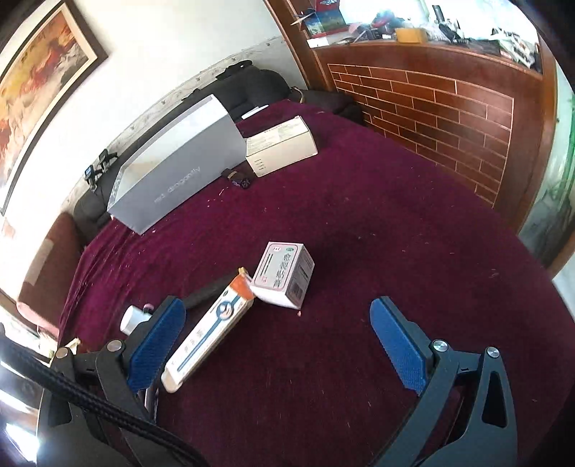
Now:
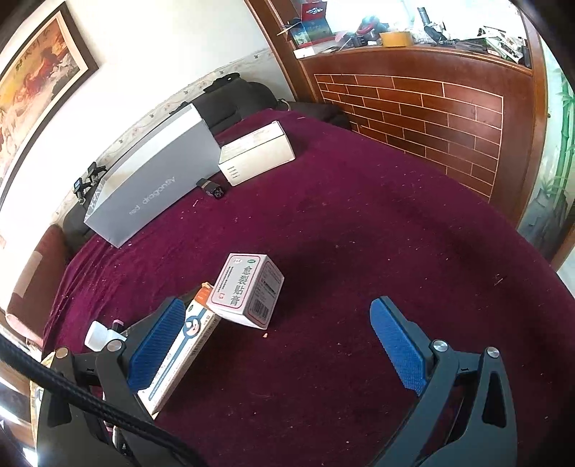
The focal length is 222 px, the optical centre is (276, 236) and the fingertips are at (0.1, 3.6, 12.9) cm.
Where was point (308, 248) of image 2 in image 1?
[334, 238]
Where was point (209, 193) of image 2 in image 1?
[236, 183]
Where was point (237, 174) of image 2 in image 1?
[263, 166]
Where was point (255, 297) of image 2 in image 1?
[294, 280]
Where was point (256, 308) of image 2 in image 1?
[294, 289]
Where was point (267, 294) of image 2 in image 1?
[302, 278]
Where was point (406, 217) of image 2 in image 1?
[418, 214]
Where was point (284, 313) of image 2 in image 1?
[314, 295]
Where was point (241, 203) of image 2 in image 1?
[268, 194]
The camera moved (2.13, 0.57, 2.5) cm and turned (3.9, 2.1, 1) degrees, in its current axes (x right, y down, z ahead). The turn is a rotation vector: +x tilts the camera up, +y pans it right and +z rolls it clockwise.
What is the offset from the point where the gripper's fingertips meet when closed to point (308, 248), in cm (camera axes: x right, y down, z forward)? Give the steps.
Same point in image 1: (334, 238)
Lens distortion: small
Without the rotation = (334, 238) rotated by (-3.9, -2.1, -1) degrees = (326, 252)
Parallax in x = 326 - 308 = 18 px
Pixels from centre = 326 - 276 = 50 px
Depth = (focal length · move right - pixels from centre · move ahead) / parallax = (222 · 2.13 - 50 · 2.5) / 18 = (472.86 - 125) / 18 = 347.86 / 18 = 19.3 cm
Right of the camera = (x - centre x) · depth / focal length = (308 - 276) · 19.3 / 222 = 2.8 cm
Down from the camera = (y - centre y) · depth / focal length = (248 - 236) · 19.3 / 222 = 1.0 cm
Offset = (right, down, depth) - fingertips = (2.8, 1.0, 19.3) - (0.1, 3.6, 12.9) = (2.7, -2.6, 6.4) cm
Between the fingers? no
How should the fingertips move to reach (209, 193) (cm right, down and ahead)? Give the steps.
Same point in image 1: (236, 183)
Lens distortion: too large to triangulate
Estimated depth ≈ 30.5 cm
Right of the camera ≈ -9.5 cm
Down from the camera ≈ -6.1 cm
Offset = (right, down, depth) - fingertips = (-9.5, -6.1, 30.5) - (0.1, 3.6, 12.9) = (-9.6, -9.7, 17.6) cm
Between the fingers? no
